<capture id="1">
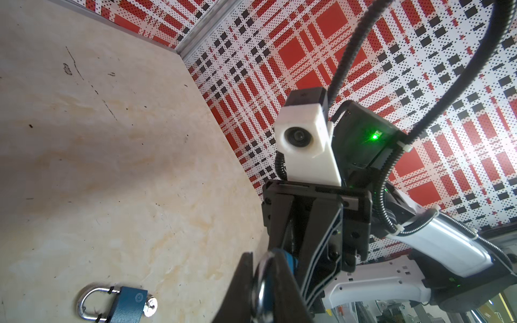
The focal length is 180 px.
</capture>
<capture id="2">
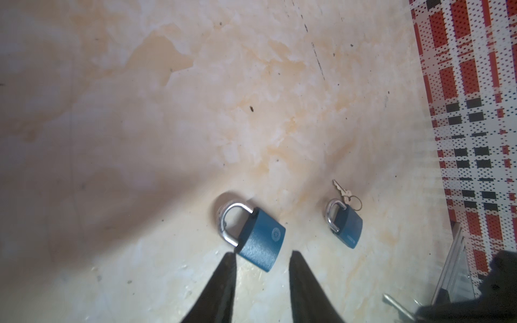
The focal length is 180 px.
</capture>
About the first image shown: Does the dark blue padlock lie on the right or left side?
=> left
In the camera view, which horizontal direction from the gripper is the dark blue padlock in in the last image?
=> right
